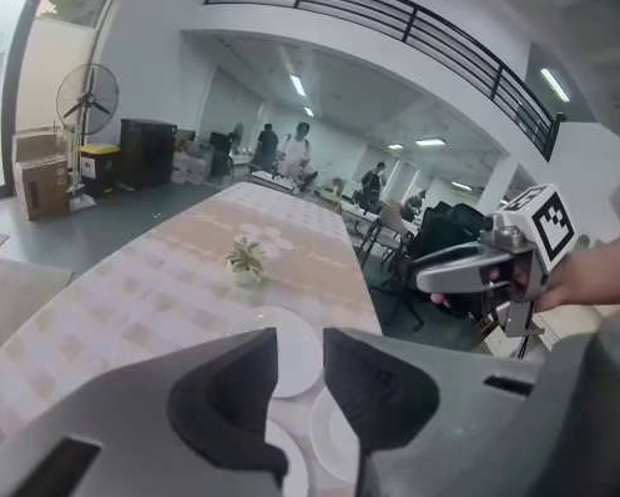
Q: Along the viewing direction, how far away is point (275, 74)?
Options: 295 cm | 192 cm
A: 295 cm
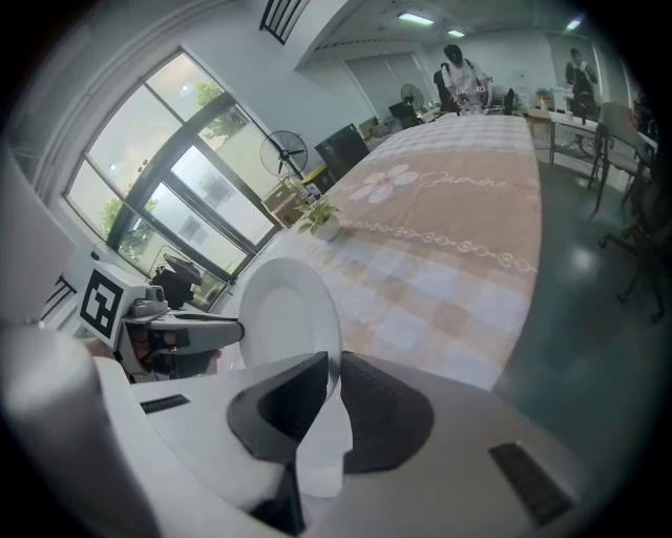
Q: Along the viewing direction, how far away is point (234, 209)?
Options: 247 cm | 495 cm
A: 247 cm
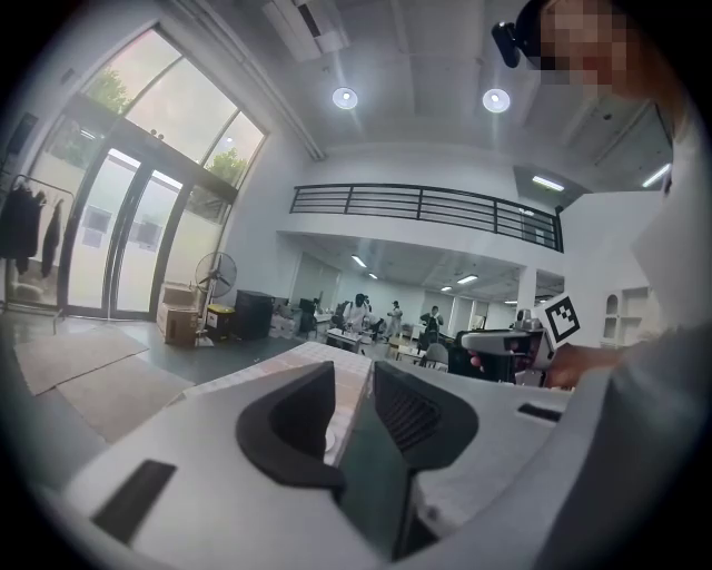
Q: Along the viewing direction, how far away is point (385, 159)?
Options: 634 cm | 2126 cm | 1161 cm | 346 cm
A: 346 cm
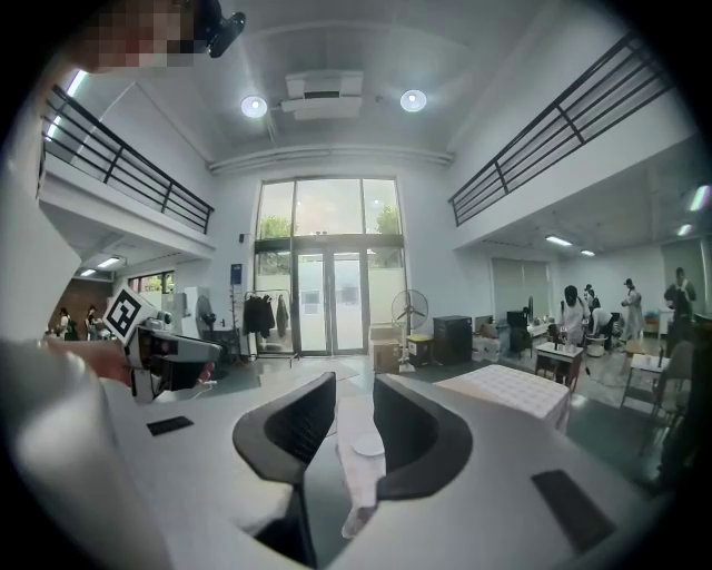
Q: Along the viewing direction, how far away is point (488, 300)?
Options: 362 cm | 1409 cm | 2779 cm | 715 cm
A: 362 cm
